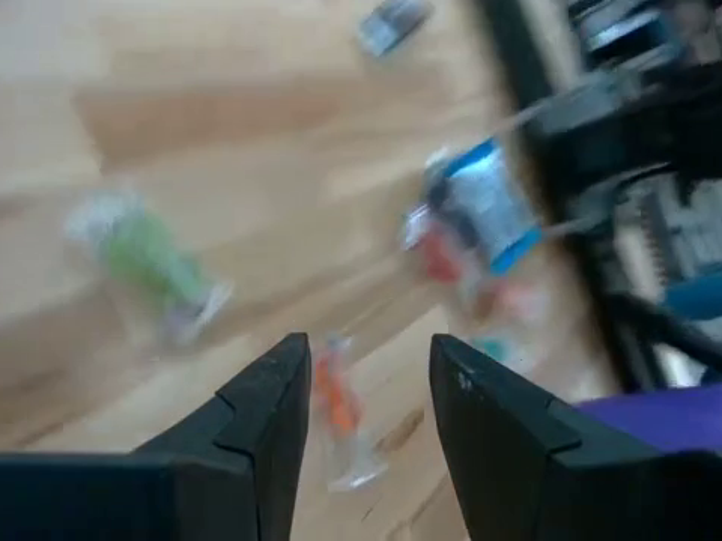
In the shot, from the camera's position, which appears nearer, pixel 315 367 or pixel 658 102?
pixel 315 367

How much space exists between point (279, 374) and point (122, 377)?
5.30 inches

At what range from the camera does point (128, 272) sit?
196mm

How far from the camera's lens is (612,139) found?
1.329ft

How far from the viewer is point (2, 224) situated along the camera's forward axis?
0.553 ft

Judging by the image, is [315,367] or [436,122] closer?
[315,367]

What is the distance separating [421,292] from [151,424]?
184 mm

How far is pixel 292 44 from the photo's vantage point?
28.6 cm

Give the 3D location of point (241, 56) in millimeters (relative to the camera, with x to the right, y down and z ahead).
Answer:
(-65, -116, 259)

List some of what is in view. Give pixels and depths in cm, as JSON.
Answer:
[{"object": "orange candy", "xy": [336, 394], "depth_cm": 25.5}]

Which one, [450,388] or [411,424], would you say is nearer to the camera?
[450,388]

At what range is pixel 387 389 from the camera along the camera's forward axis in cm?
28.1

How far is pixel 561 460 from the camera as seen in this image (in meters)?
0.059

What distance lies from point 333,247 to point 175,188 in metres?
0.093

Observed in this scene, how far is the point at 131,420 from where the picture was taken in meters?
0.185

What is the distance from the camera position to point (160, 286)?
20.4cm

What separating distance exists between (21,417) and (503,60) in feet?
1.483

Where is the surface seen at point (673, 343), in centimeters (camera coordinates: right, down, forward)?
(27.4, 6.4, 44.3)
